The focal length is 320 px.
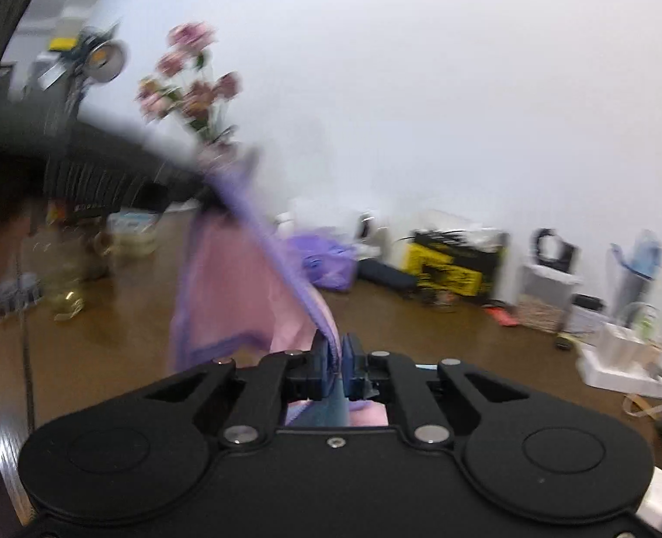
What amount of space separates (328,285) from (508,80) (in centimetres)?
56.0

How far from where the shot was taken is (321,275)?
1.861 feet

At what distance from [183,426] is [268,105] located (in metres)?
0.947

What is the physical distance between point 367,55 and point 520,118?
390 mm

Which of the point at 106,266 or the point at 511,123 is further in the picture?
the point at 511,123

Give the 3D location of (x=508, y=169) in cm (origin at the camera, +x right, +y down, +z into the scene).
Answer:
(36.1, -20.0, 57.0)

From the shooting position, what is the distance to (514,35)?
1.541 ft

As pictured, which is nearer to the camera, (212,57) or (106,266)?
(106,266)

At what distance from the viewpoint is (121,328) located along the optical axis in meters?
0.353

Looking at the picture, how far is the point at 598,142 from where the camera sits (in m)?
0.442

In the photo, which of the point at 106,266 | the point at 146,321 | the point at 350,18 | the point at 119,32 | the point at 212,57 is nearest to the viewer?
the point at 146,321

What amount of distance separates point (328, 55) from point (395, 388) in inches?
33.89

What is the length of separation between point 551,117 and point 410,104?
1.030 ft

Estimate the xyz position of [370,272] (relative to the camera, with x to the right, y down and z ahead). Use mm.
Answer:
(78, 7, 642)

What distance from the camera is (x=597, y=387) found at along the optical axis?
0.347 m

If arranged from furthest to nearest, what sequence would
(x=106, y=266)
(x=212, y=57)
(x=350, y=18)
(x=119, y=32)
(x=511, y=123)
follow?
(x=119, y=32), (x=212, y=57), (x=350, y=18), (x=511, y=123), (x=106, y=266)

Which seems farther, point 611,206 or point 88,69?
point 88,69

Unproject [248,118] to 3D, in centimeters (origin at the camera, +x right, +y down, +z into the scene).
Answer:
(-25.3, -45.6, 89.1)

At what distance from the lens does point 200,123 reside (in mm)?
764

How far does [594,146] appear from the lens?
1.476 ft

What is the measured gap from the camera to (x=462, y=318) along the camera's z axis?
21.28 inches

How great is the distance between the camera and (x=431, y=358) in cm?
41.3

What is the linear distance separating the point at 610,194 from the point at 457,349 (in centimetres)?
45.8
